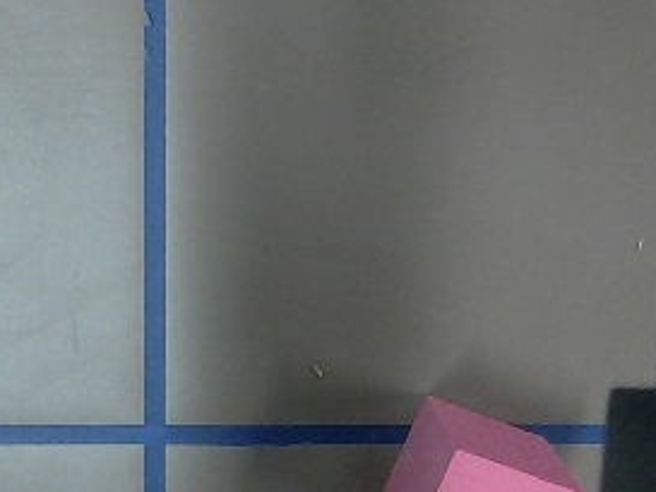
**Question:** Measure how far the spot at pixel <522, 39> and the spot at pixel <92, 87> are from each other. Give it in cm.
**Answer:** 19.0

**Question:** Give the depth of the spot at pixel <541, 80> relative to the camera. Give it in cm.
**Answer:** 50.8

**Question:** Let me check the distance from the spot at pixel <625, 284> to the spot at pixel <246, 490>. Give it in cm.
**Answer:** 19.8

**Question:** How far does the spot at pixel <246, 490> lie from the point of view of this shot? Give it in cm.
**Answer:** 53.6

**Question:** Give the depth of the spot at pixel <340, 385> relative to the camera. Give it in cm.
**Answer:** 53.0

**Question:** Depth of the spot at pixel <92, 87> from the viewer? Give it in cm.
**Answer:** 48.3

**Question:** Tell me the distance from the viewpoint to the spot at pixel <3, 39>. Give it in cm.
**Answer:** 47.4

